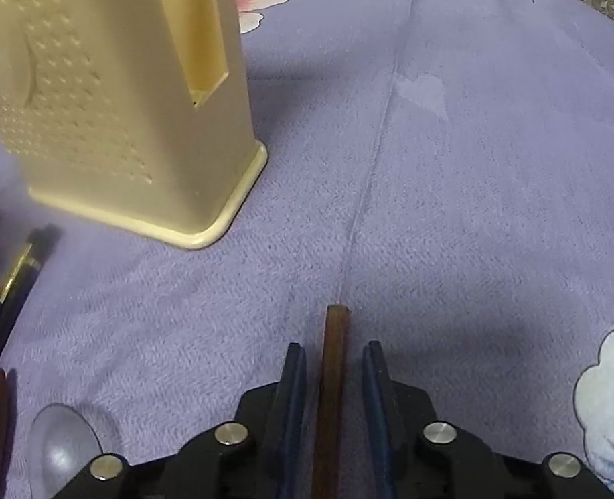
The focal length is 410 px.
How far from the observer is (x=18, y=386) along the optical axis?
0.131 m

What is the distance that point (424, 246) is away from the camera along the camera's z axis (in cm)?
14.9

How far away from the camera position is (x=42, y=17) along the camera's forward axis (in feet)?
0.262

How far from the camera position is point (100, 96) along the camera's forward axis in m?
0.103

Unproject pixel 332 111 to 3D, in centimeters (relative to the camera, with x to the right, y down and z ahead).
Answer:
(1.2, -6.9, 19.9)

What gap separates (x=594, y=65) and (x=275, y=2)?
0.815ft

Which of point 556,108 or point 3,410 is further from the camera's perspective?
point 556,108

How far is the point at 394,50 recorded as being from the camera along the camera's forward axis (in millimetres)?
229

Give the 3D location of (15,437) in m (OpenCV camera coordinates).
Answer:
(-0.115, 0.072, 0.119)

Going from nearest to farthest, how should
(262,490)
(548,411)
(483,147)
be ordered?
(262,490)
(548,411)
(483,147)

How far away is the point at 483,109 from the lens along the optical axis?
191 mm

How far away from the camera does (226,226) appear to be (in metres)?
0.162

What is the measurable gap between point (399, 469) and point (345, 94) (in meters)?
0.184

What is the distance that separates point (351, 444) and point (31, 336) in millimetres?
136

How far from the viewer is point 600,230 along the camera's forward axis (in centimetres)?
14.3

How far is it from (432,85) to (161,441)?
0.210m

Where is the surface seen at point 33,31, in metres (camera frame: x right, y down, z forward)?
(-0.078, -0.061, 0.085)

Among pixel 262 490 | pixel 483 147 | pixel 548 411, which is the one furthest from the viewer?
pixel 483 147

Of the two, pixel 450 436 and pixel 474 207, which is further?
pixel 474 207

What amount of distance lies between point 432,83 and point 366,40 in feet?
0.200

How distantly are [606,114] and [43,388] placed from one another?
1.024ft

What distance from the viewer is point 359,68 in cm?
22.0

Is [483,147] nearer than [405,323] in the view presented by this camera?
No
